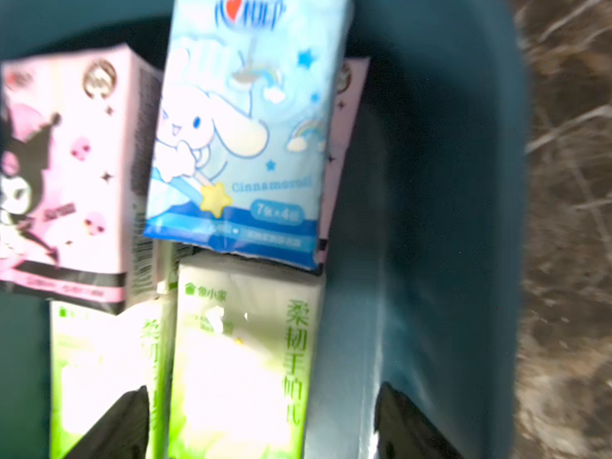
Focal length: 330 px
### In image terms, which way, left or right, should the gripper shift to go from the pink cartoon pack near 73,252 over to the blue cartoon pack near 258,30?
Right

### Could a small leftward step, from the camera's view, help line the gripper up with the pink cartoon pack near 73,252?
Yes

